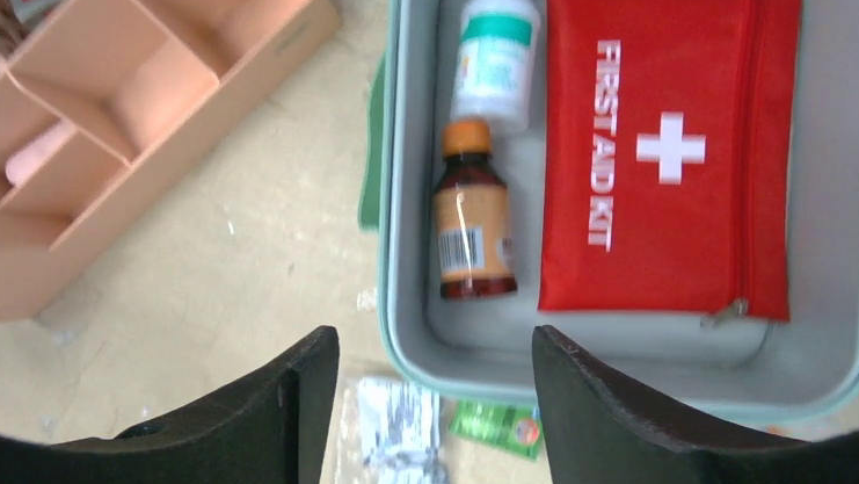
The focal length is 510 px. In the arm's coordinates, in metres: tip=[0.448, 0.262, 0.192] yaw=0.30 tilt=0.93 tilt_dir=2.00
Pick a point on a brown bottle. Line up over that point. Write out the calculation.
Brown bottle: at (473, 217)
Spot straight below the gripper: (484, 314)
Offset right in the image ≈ -0.002 m
Offset up in the image ≈ 0.054 m
Image right, in the arm's axes = (cos(yaw), sin(yaw)) = (cos(0.30), sin(0.30)) = (0.955, 0.296)
Image up, in the arm's axes = (-sin(yaw), cos(yaw)) = (-0.296, 0.955)
Move = offset right × image right + offset up × image up = -0.002 × (0.955, 0.296) + 0.054 × (-0.296, 0.955) = (-0.018, 0.051) m
New position = tip + move = (0.448, 0.262) + (-0.018, 0.051) = (0.430, 0.313) m
Length of the move = √((-0.018)² + 0.051²) = 0.054 m
Lined up before moving (within 0.02 m)? 0.054 ≥ 0.02, so no
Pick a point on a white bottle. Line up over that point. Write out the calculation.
White bottle: at (496, 60)
Spot straight below the gripper: (484, 314)
Offset right in the image ≈ 0.011 m
Offset up in the image ≈ 0.137 m
Image right, in the arm's axes = (cos(yaw), sin(yaw)) = (cos(0.30), sin(0.30)) = (0.955, 0.296)
Image up, in the arm's axes = (-sin(yaw), cos(yaw)) = (-0.296, 0.955)
Move = offset right × image right + offset up × image up = 0.011 × (0.955, 0.296) + 0.137 × (-0.296, 0.955) = (-0.030, 0.134) m
New position = tip + move = (0.448, 0.262) + (-0.030, 0.134) = (0.418, 0.396) m
Length of the move = √((-0.030)² + 0.134²) = 0.137 m
Lined up before moving (within 0.02 m)? 0.137 ≥ 0.02, so no
